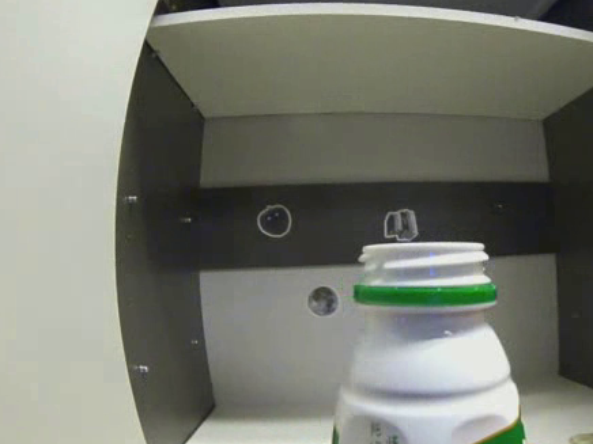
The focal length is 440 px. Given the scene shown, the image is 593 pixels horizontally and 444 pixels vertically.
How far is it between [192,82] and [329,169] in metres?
0.225

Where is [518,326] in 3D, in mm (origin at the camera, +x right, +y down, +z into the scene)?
(305, 168, 532)

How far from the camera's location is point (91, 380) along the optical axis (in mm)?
237

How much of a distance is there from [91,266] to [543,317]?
0.564 metres

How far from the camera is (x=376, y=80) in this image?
47.9 centimetres

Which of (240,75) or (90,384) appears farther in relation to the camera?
(240,75)

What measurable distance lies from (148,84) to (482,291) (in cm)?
38.9

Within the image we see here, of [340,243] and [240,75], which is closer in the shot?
[240,75]

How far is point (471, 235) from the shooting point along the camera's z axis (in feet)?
1.806

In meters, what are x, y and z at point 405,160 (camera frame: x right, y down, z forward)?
(0.145, -0.096, 0.572)

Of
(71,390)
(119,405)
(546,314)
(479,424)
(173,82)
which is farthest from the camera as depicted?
(546,314)

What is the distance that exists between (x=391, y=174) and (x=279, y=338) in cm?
29.1

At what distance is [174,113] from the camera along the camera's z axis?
0.478 meters

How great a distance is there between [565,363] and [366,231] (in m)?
0.359

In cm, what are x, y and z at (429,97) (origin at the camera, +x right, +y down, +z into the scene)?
(16.0, -18.5, 51.8)

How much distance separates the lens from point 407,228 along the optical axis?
56.0 centimetres

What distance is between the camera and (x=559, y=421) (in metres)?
0.357

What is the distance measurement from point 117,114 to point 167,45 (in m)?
0.136

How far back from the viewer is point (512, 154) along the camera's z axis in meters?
0.558

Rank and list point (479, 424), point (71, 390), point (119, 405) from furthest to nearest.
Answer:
point (119, 405)
point (71, 390)
point (479, 424)

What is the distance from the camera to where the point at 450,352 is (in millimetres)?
93

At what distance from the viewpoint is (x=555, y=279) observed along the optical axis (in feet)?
1.749

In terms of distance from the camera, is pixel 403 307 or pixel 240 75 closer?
pixel 403 307
